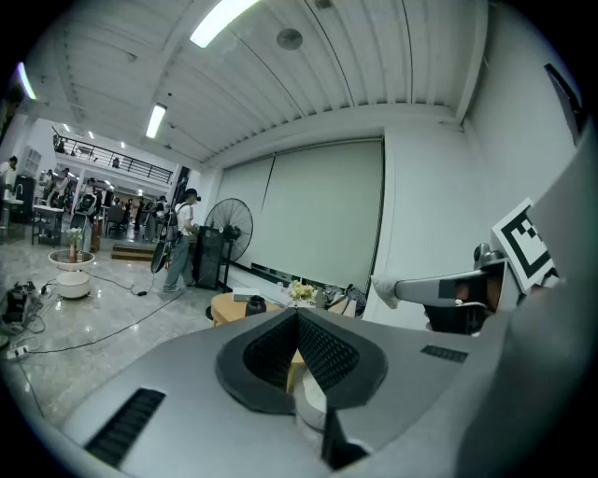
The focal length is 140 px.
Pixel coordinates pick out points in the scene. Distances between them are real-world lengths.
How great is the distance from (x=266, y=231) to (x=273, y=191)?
0.666 metres

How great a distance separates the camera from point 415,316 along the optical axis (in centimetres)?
95.4

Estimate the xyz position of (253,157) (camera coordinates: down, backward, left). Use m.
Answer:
(-1.706, -2.519, 0.900)

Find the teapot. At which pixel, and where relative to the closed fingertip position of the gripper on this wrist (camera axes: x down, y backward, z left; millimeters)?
[255, 303], offset (329, -693, 271)

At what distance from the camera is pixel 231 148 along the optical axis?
265.9 cm

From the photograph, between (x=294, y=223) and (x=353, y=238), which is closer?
(x=353, y=238)

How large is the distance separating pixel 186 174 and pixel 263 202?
5.057 m

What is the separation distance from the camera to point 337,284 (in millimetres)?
1605

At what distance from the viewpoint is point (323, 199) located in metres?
1.775

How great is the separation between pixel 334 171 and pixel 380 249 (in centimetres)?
117.9

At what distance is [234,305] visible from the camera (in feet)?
3.458

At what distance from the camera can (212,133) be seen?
2189 mm

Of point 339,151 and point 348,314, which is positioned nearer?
point 348,314

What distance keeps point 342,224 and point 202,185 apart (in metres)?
3.845

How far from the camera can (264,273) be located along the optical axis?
2.216 m

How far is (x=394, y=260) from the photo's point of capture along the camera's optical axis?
1.130 metres

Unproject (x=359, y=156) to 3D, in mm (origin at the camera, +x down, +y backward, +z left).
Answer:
(-1112, -1583, -790)

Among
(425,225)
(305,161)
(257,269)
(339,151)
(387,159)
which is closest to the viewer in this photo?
(425,225)
